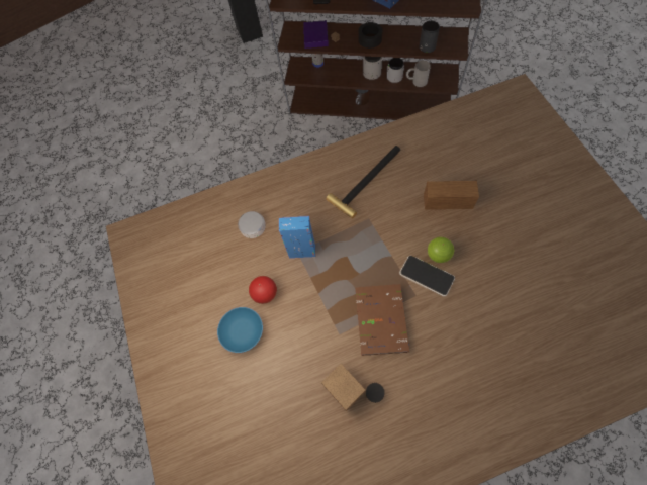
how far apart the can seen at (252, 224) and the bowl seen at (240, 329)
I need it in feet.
Approx. 1.1ft
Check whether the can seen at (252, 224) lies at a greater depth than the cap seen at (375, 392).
Yes
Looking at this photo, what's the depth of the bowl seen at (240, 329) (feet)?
Approx. 4.1ft
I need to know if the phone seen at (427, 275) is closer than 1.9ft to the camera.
No
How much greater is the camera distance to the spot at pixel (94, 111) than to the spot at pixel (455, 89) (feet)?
Approx. 1.3ft
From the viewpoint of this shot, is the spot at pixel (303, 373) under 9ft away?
Yes
